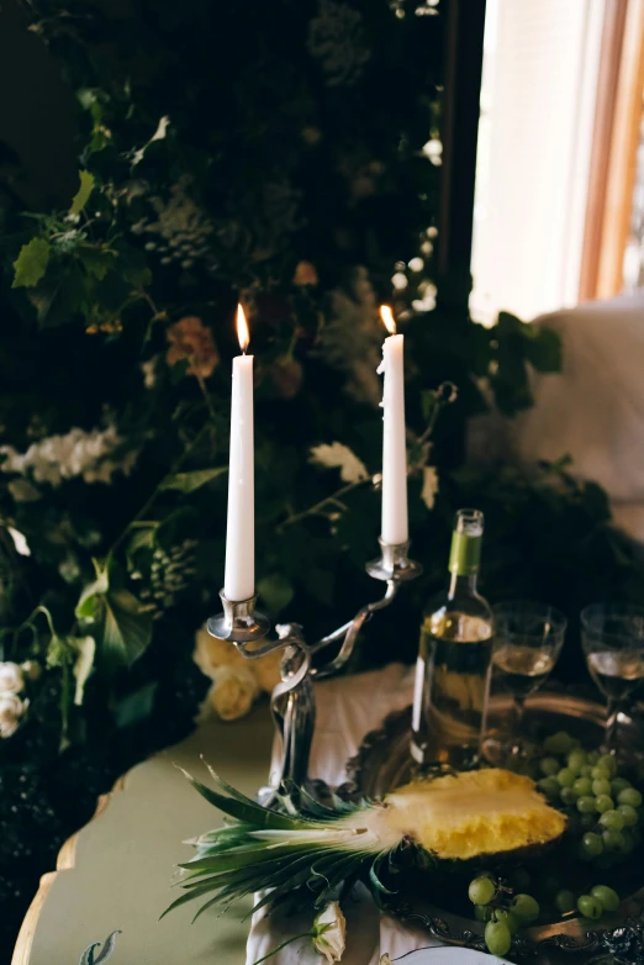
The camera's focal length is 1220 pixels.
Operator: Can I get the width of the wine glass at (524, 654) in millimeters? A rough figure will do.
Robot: Probably around 73 mm.
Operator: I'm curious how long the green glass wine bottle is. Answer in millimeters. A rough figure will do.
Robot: It's about 272 mm long.
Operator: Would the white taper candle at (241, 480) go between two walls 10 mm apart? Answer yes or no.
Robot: no
